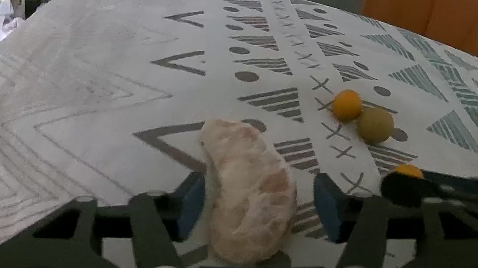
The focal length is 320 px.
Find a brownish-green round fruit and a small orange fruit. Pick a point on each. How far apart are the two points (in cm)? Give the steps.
Brownish-green round fruit: at (376, 124), depth ≈ 22.6 cm
Small orange fruit: at (347, 106), depth ≈ 23.7 cm
Difference across the image ≈ 2.3 cm
Depth difference = 23.7 - 22.6 = 1.1 cm
Straight-line distance = √(difference across the image² + depth difference²) = √(2.3² + 1.1²) = 2.5 cm
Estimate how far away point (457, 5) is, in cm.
72.1
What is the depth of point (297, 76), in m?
0.26
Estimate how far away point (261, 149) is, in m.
0.16
